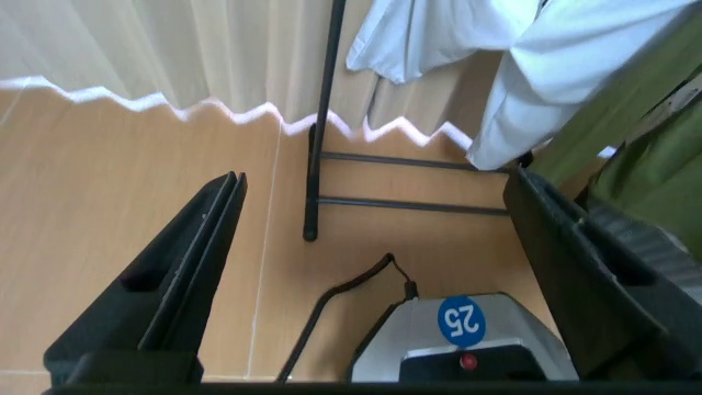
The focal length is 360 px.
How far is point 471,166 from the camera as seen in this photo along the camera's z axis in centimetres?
129.2

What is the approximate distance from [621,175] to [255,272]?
0.935 metres

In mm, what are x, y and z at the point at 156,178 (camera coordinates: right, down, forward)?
(-626, -54, 1142)

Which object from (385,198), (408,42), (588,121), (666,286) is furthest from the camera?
(385,198)

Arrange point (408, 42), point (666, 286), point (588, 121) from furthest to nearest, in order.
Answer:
point (408, 42) > point (588, 121) > point (666, 286)

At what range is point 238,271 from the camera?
3.426 feet

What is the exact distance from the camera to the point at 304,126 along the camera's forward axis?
1277mm

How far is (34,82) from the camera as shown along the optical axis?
3.935ft

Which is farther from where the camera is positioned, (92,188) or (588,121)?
(92,188)

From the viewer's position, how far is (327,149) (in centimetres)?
125.2

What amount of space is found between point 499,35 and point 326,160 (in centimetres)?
71.1

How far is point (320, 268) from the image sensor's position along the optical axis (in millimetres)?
1077

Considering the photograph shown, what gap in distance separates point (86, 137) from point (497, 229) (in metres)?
1.396

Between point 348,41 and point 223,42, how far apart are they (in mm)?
350

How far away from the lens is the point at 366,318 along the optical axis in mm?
1023

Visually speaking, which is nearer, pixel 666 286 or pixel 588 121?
pixel 666 286

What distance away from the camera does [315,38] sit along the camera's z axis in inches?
38.75

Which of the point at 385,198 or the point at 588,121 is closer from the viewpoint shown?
the point at 588,121

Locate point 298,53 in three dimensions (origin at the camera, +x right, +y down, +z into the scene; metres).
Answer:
(-0.147, -0.396, 0.998)

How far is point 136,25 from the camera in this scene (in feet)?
3.150

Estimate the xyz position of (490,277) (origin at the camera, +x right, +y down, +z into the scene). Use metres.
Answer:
(0.443, 0.261, 1.141)

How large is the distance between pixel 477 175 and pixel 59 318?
4.381 ft
